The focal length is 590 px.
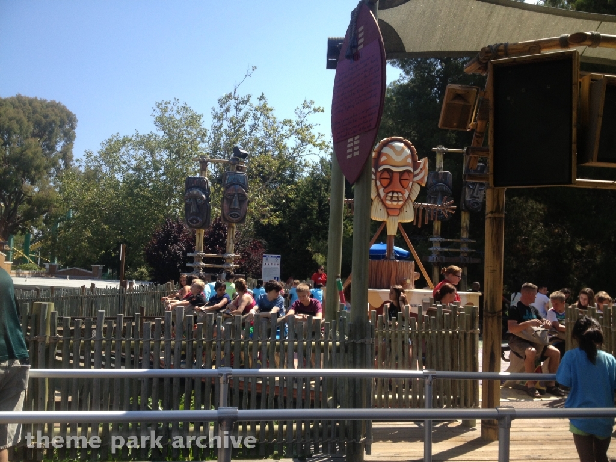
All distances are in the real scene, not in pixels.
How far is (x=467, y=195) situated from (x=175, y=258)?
12205 mm

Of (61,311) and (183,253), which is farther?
(183,253)

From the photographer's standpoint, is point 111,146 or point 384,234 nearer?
point 384,234

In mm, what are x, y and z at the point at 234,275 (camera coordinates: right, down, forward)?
(-1629, 999, 13062)

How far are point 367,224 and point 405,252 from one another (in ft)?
46.4

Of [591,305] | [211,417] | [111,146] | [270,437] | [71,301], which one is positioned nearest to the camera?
[211,417]

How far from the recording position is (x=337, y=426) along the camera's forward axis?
5270mm

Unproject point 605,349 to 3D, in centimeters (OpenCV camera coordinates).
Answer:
(369, 147, 728)

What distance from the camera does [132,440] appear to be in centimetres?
525

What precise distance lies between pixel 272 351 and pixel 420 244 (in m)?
22.5

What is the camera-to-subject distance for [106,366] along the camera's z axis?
536 centimetres

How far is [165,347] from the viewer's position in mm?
5395

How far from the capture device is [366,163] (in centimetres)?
494

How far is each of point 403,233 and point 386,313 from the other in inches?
286

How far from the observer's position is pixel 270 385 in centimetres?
542

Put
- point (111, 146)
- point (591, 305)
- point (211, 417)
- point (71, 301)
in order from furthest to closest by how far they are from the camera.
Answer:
point (111, 146) → point (71, 301) → point (591, 305) → point (211, 417)

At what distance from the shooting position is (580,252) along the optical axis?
84.0ft

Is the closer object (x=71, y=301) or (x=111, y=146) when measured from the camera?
(x=71, y=301)

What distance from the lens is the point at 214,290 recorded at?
39.1 ft

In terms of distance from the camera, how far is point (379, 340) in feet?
20.8

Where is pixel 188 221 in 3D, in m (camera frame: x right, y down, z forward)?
(-3.59, -0.30, 17.64)

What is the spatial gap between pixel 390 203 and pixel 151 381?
26.6 feet

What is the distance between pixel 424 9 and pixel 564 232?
2231 centimetres
